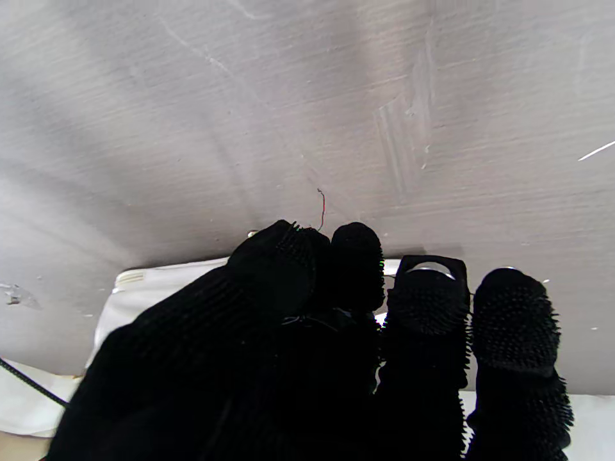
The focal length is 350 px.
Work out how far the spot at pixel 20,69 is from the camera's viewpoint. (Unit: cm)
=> 18.8 centimetres
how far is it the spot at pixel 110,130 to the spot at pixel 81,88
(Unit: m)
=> 0.027 metres
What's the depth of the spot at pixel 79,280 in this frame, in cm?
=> 41.0 centimetres
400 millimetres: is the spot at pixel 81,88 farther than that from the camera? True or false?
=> false
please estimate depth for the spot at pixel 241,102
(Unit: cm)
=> 18.2 centimetres
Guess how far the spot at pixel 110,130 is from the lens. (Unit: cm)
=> 21.4 centimetres
